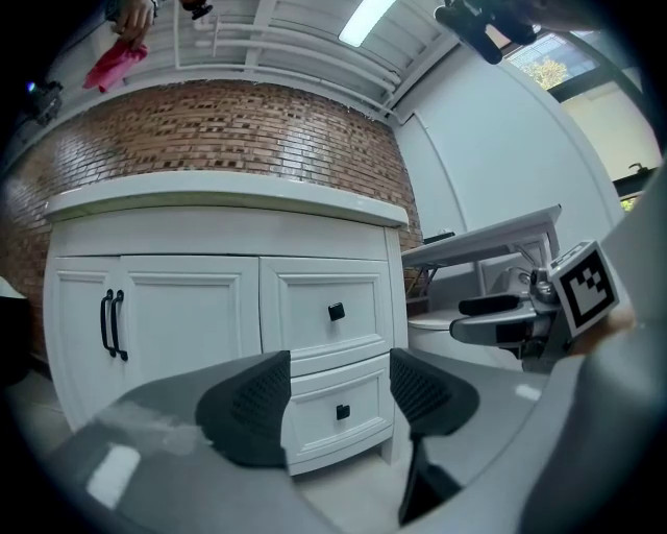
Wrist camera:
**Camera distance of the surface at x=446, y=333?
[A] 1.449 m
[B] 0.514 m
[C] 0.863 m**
B

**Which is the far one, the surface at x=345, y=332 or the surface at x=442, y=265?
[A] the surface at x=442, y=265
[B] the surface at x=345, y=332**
A

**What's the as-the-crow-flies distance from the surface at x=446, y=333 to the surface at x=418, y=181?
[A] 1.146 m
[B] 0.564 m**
A

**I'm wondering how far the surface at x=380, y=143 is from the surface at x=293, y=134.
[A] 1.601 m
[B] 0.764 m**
B

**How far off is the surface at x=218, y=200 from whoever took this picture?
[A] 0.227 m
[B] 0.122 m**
A

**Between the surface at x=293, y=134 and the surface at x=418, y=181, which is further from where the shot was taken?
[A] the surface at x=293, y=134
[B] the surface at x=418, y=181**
B

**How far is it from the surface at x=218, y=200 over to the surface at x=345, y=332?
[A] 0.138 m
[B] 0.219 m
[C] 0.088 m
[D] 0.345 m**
D

